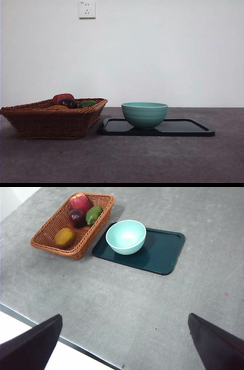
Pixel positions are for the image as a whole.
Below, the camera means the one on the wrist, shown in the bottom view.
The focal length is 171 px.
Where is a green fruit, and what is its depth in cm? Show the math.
Pixel: (94, 214)
Edges: (86, 223), (98, 206)
Size in pixels = √((98 - 86)² + (223 - 206)²) = 21 px
Actual size ≈ 7.5 cm
Distance from the camera = focal length · actual size / size in pixels = 171 · 7.5 / 21 = 61.1 cm
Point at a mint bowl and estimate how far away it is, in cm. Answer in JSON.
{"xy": [126, 236], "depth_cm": 54.9}
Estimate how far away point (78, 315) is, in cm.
45.0
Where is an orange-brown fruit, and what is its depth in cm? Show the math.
Pixel: (64, 237)
Edges: (53, 239), (75, 236)
Size in pixels = √((75 - 53)² + (239 - 236)²) = 22 px
Actual size ≈ 6.9 cm
Distance from the camera = focal length · actual size / size in pixels = 171 · 6.9 / 22 = 53.6 cm
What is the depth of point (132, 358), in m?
0.371
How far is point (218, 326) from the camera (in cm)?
37.5
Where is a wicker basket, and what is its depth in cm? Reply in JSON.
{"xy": [88, 232], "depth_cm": 53.9}
